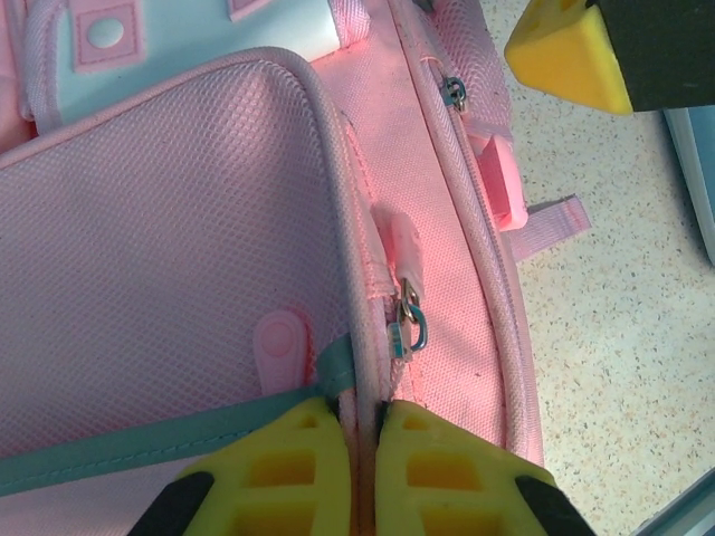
For my depth test, please say which of the point at 174,310 and the point at 422,458 is the farther object.

The point at 174,310

Where along the depth axis is the point at 535,355, counting from the camera in cm?

29.9 centimetres

Estimate how far from the lens the point at 145,313 is. Use cm.

11.9 centimetres

Give me the depth of the point at 324,227. Use cm.

10.1 centimetres

the point at 613,153 further than 10 centimetres from cam

Yep

The point at 263,373 is how far from the camera in cm?

10.8 centimetres

Report the point-to-point distance between the point at 145,313 and the point at 422,458. Use cm.

8.7 centimetres

